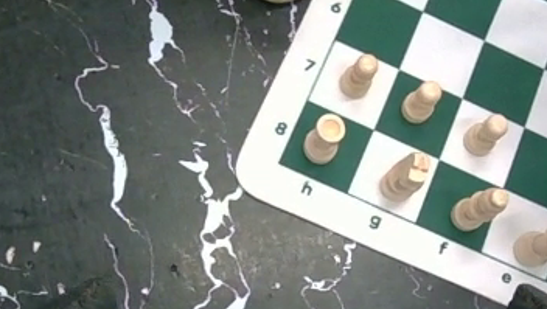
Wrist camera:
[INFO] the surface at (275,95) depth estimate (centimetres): 34.3
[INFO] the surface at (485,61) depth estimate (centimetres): 36.1
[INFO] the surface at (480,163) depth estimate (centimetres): 34.3
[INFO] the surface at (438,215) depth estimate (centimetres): 33.3
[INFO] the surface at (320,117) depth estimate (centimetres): 34.2
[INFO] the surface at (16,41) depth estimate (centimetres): 33.9
